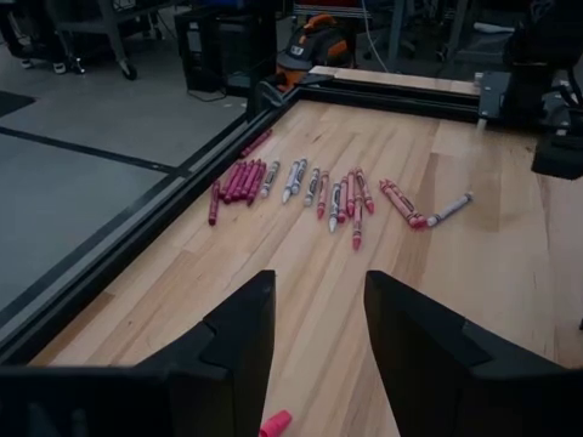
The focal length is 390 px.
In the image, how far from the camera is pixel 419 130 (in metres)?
0.607

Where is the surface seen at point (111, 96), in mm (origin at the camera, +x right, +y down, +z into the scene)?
(-1380, -934, 3001)

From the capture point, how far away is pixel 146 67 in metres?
3.506

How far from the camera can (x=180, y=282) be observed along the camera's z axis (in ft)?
1.236

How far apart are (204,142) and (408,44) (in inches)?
76.21

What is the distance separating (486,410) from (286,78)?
223.5 centimetres

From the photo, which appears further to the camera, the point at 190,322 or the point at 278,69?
the point at 278,69

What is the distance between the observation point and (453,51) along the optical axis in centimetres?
277.8

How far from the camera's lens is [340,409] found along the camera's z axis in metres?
0.276

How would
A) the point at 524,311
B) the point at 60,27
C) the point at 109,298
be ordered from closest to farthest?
the point at 524,311
the point at 109,298
the point at 60,27

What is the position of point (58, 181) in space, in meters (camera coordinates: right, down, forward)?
(-1.244, -0.198, 2.091)

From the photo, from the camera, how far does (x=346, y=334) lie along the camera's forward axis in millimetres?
325

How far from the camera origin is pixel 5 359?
0.295 metres

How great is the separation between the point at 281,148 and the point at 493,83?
0.389 meters

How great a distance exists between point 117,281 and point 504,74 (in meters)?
0.691

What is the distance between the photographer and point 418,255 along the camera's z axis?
0.394m

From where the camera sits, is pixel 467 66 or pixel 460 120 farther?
pixel 467 66

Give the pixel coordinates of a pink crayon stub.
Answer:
[273, 424]
